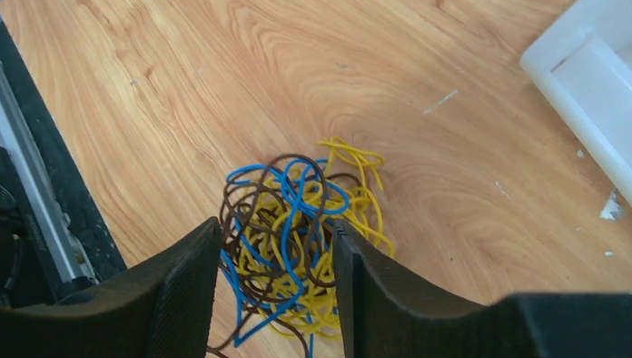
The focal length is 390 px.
- Compute the depth of the spot at pixel (6, 125) in camera coordinates.
- approximately 319 millimetres
- What distance is the spot at pixel (107, 36) from the camera at?
- approximately 312 millimetres
- How far does the spot at pixel (613, 146) sit from the spot at pixel (107, 36)?
- approximately 344 millimetres
- What distance separates the spot at pixel (267, 209) from the camera?
- approximately 180 millimetres
- Looking at this photo, would you say the spot at pixel (454, 313) is nearer to the camera than the spot at pixel (356, 292)? (yes/no)
- yes
- i need the depth for the spot at pixel (202, 137)
- approximately 259 millimetres
- How far away does the spot at pixel (613, 146) sit from the point where this was shot?
- approximately 162 millimetres
